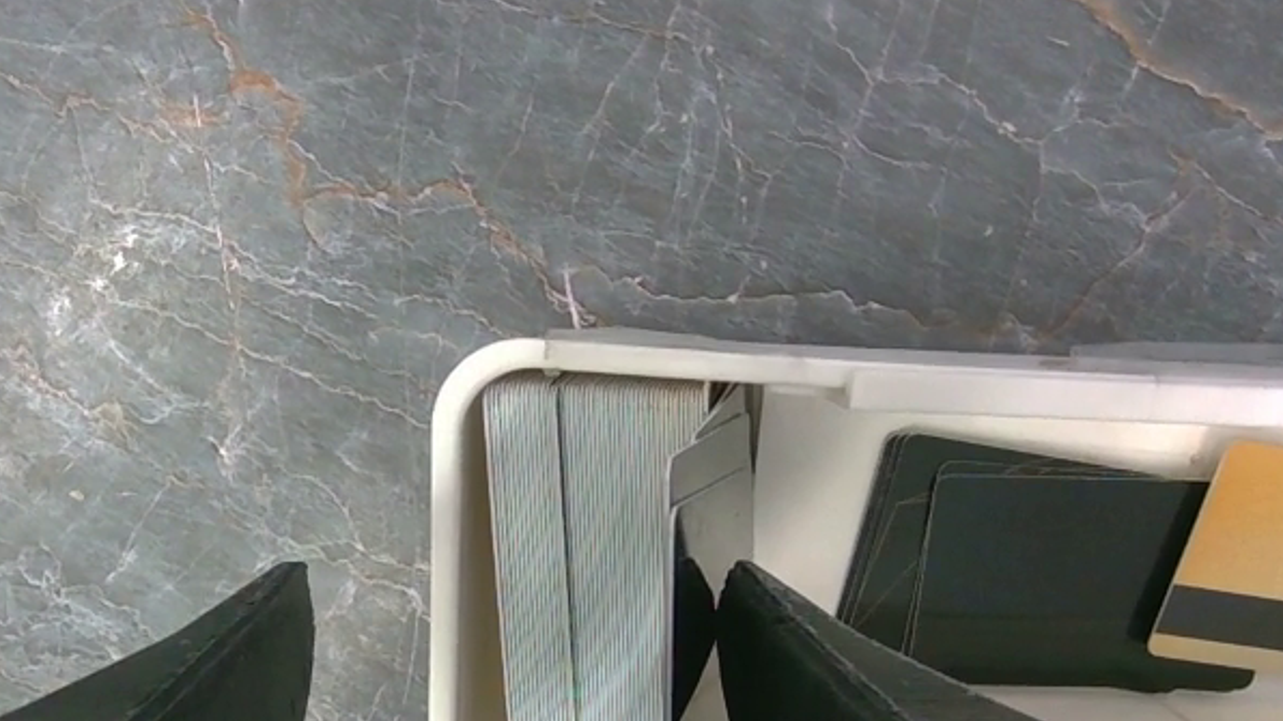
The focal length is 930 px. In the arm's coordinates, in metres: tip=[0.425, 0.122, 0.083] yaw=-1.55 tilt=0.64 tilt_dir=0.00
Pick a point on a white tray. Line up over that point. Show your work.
White tray: at (1146, 416)
Going straight down, the gripper lands at: (512, 537)
Gap right in the picture ≈ 0.109 m
Gap up in the picture ≈ 0.024 m
Picture right, in the arm's axes = (cos(yaw), sin(yaw)) = (cos(-1.55), sin(-1.55)) = (0.021, -1.000)
Picture up, in the arm's axes = (-sin(yaw), cos(yaw)) = (1.000, 0.021)
Move = gap right × picture right + gap up × picture up = 0.109 × (0.021, -1.000) + 0.024 × (1.000, 0.021) = (0.026, -0.108) m
Goal = tip + move = (0.425, 0.122) + (0.026, -0.108) = (0.451, 0.014) m
Length of the move = √(0.026² + (-0.108)²) = 0.111 m
Lined up before moving (within 0.02 m)? 0.111 ≥ 0.02, so no
